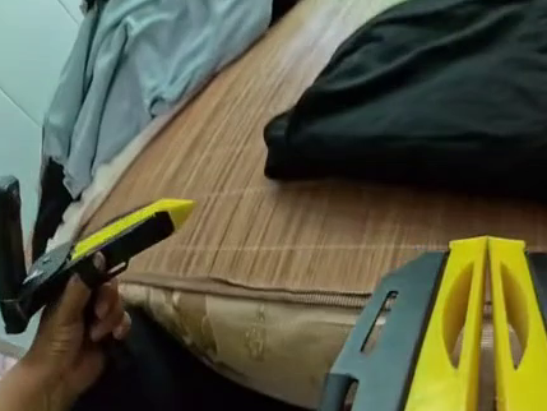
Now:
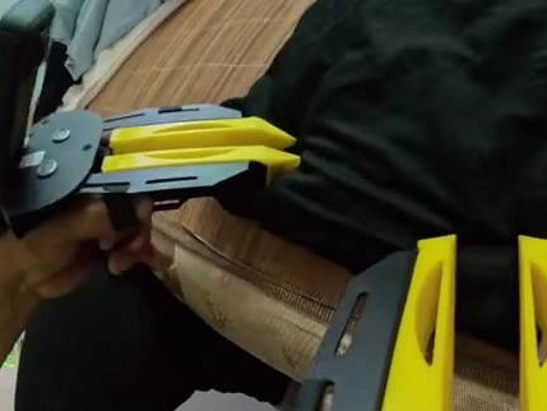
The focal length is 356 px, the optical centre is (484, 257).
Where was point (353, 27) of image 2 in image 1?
[347, 86]
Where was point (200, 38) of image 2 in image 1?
[201, 136]
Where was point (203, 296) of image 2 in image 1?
[239, 336]
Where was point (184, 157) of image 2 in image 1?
moved
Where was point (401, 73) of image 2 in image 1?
[394, 106]
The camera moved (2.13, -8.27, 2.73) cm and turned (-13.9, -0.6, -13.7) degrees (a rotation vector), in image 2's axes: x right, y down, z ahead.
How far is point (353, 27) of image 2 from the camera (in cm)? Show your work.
Same point in image 1: (347, 86)
Lens distortion: too large to triangulate
Depth by eye: about 22.6 cm
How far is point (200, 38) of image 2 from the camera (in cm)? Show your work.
Same point in image 1: (201, 136)
Lens distortion: too large to triangulate
Depth by eye: about 33.4 cm
